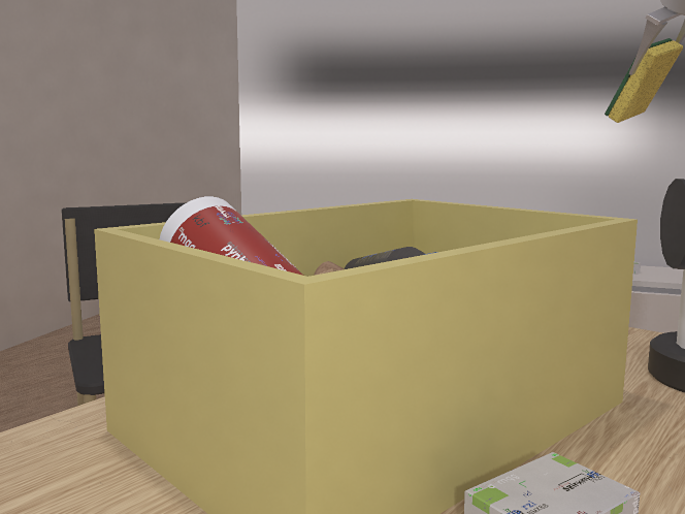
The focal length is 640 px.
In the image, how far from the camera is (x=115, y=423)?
51.5cm

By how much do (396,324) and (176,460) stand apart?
0.19 metres

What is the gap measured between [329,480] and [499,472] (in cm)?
17.4

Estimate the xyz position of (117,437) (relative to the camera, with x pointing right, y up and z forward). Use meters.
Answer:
(-0.183, -0.146, 0.515)

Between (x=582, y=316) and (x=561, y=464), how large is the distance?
150 millimetres

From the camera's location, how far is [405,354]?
373 millimetres

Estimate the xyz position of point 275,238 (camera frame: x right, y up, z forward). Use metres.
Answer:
(-0.064, 0.017, 0.607)

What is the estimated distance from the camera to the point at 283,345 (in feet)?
1.09

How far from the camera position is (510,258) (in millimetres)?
435

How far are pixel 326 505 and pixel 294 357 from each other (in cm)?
8.6

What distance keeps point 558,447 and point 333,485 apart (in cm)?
24.2

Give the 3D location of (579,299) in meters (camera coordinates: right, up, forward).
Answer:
(0.188, -0.034, 0.512)

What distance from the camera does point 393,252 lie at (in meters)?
0.60

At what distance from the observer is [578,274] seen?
505 mm

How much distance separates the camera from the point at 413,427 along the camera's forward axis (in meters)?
0.39

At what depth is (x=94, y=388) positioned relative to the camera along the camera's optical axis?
1.54 meters

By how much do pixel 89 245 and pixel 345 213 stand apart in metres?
1.40

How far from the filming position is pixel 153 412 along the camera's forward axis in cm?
45.8
